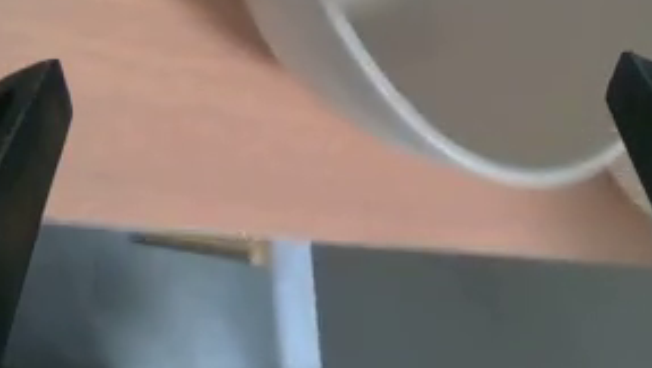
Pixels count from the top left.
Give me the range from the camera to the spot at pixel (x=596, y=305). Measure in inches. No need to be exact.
Approx. 25 inches

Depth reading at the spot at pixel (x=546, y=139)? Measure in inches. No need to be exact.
Approx. 8 inches

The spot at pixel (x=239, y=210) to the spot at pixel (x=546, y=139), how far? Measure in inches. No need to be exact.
Approx. 3 inches

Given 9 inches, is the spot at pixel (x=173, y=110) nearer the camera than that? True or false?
True

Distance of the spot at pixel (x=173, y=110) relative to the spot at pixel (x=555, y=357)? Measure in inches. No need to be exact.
Approx. 22 inches

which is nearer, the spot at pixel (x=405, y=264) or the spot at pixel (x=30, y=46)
The spot at pixel (x=30, y=46)

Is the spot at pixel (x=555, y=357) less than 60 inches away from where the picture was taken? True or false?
True

